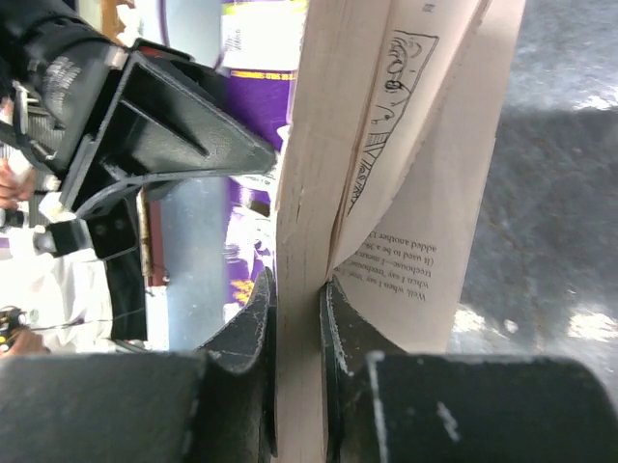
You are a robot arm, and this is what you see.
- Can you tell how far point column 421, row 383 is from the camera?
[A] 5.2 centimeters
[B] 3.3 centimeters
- B
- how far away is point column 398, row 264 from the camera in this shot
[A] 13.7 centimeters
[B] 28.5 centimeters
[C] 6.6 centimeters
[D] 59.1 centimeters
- A
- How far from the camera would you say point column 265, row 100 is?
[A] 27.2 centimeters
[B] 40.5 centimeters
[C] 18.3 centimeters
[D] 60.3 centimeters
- C
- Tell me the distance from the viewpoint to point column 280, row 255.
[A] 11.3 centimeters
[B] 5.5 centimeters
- A
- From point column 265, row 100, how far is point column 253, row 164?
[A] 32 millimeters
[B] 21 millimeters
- A
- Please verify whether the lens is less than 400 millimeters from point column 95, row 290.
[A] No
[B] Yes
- A
